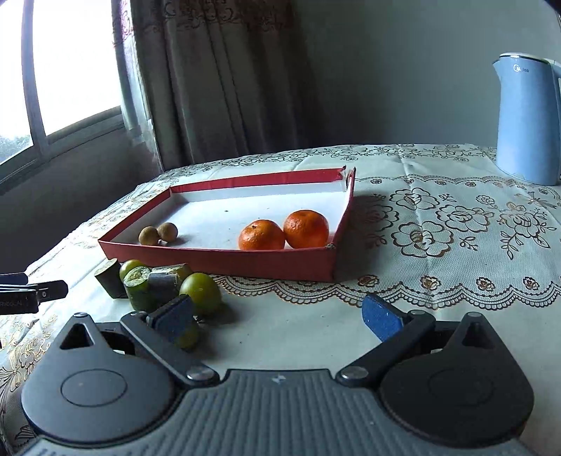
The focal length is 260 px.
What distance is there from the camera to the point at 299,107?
48.02 inches

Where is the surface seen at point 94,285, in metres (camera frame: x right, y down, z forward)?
(-0.236, 0.067, 0.274)

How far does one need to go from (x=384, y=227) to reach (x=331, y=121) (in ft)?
3.668

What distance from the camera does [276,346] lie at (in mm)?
168

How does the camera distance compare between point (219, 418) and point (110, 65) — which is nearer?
point (219, 418)

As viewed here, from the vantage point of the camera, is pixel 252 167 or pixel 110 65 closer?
pixel 252 167

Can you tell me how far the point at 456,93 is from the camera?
2.422 feet

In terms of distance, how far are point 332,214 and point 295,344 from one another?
0.586 ft

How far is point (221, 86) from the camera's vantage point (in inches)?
33.95

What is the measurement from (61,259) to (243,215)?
364 millimetres

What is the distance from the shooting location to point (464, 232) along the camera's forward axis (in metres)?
0.225

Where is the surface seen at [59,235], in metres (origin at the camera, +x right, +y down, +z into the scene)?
(-0.804, 0.006, 0.721)

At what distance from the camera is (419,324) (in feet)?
0.253

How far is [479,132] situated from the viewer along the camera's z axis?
2.444 feet

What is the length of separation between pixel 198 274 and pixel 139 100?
806 millimetres

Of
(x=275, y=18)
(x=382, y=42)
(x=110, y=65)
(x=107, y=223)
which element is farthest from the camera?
(x=275, y=18)

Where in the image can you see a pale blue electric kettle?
(526, 123)

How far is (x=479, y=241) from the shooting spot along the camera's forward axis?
207 millimetres
